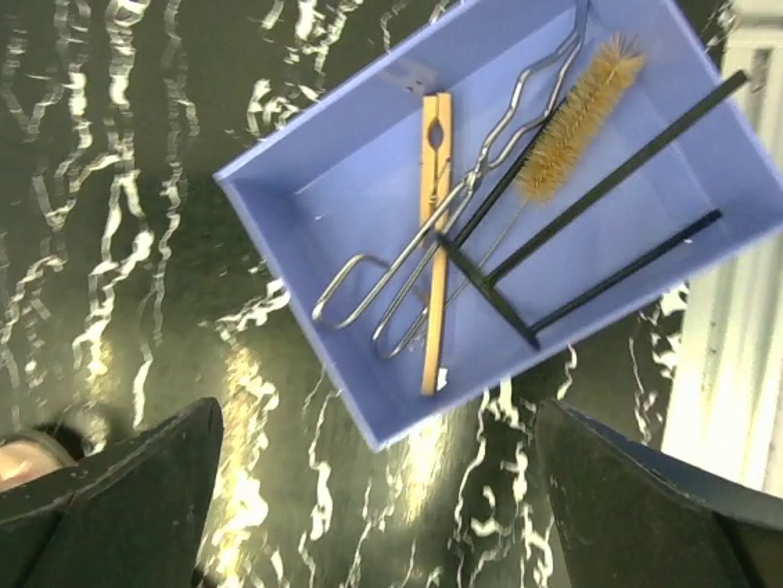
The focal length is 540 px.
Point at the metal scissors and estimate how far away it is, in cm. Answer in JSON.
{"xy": [489, 139], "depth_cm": 32.0}
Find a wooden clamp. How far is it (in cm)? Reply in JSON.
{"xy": [434, 319], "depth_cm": 32.4}
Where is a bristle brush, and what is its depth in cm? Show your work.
Location: (575, 118)
Opposite edges: (559, 108), (597, 133)
Apparent size = √((597 − 559)² + (133 − 108)²) = 45 px
Physical size ≈ 2.5 cm
Distance from the camera = focal length × physical size ÷ apparent size = 540 × 2.5 ÷ 45 = 30.0 cm
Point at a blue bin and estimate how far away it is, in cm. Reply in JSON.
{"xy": [517, 208], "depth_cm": 32.3}
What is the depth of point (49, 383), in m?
0.401
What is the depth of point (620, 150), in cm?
31.0
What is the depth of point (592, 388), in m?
0.328
